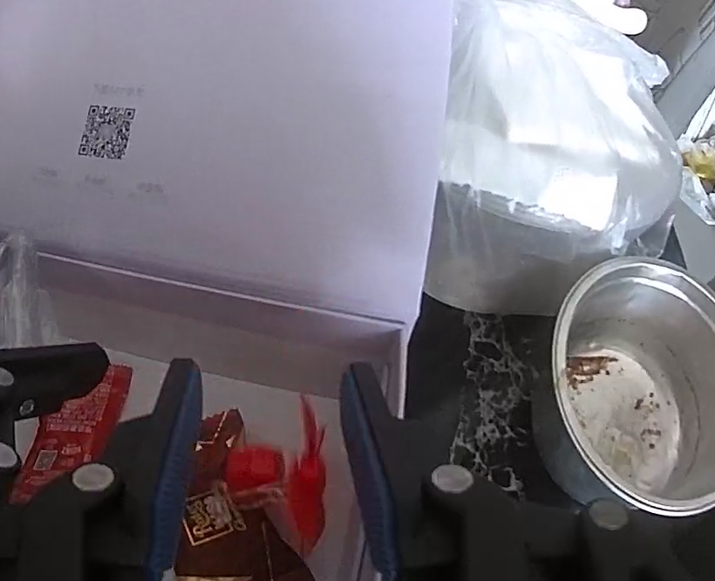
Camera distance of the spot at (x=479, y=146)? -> 172 mm
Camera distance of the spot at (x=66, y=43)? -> 168 mm
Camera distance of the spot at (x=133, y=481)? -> 72 mm
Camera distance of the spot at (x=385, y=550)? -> 72 mm
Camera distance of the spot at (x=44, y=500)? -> 62 mm
